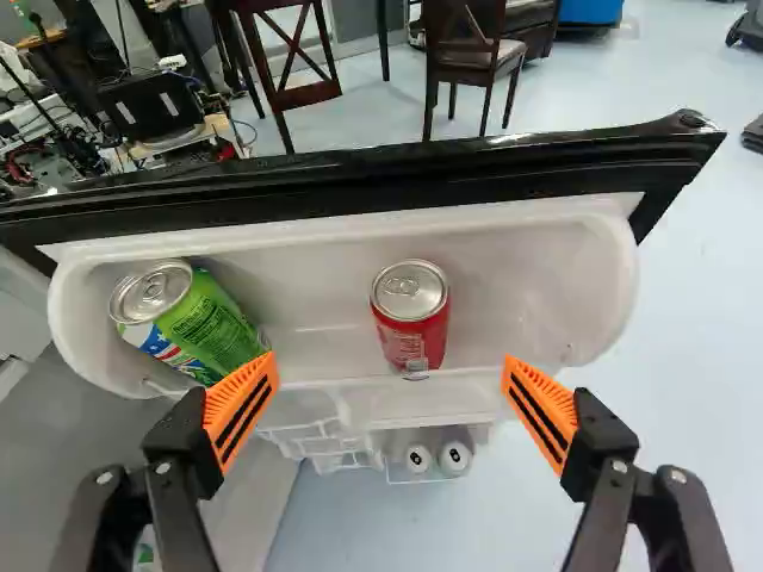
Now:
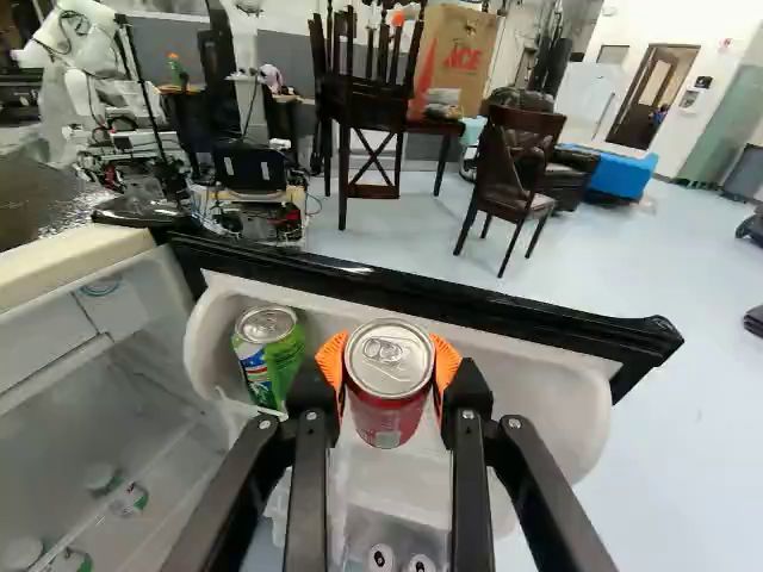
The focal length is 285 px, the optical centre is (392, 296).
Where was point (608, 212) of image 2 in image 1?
[586, 48]
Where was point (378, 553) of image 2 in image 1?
[414, 454]
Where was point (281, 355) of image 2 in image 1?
[187, 326]
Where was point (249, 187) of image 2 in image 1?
[161, 132]
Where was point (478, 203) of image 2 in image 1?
[436, 71]
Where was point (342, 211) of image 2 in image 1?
[284, 131]
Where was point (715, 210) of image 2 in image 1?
[704, 16]
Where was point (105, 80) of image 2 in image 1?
out of view
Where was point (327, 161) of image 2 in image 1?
[245, 73]
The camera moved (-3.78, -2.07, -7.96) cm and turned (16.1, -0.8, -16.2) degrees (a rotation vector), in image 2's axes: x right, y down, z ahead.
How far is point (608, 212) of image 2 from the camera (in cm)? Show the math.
In image 1: (586, 48)
Lens distortion: too large to triangulate
Depth by eye: about 316.7 cm
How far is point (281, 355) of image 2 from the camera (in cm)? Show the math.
In image 1: (187, 326)
Lens distortion: small
Corrected for the turn = (187, 326) rotated by (-16.1, 0.8, 16.2) degrees = (173, 348)
Shift in x = 173 - 281 = -108 px
Pixels from centre = 173 - 392 = -219 px
Depth = (focal length * move right - pixels from centre * move ahead) / shift = (285 * (-3.78) - (-219) * (-7.96)) / (-108) = (-1077.3 - 1743.24) / (-108) = -2820.54 / (-108) = 26.1 cm
